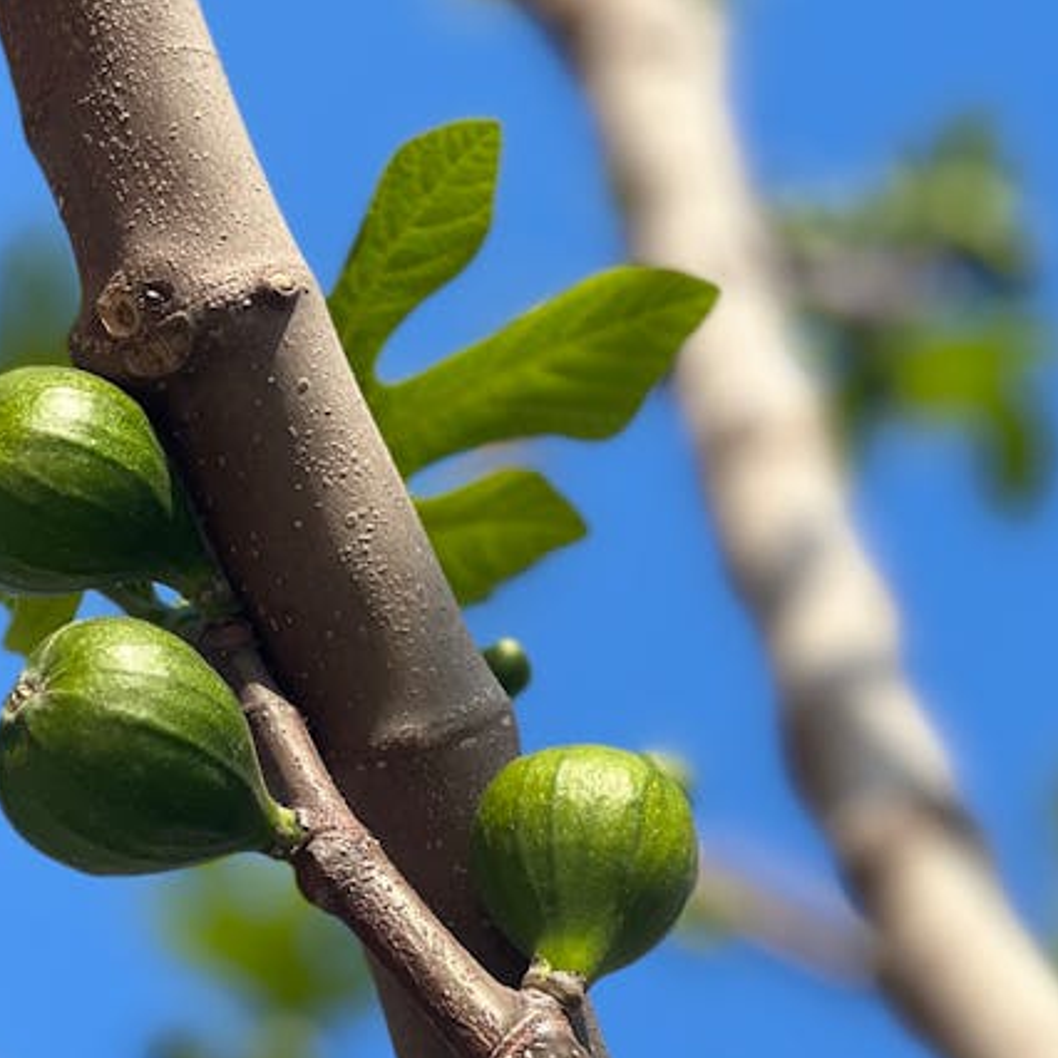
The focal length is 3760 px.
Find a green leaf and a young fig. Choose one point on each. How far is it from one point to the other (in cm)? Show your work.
Green leaf: at (547, 368), depth ≈ 46.3 cm
Young fig: at (130, 756), depth ≈ 38.3 cm
Difference in the image plane ≈ 6.6 cm
Depth difference = 46.3 - 38.3 = 8.0 cm
Straight-line distance = √(difference in the image plane² + depth difference²) = √(6.6² + 8.0²) = 10.4 cm
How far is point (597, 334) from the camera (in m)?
0.460
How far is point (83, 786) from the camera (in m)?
0.388
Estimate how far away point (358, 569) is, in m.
0.406
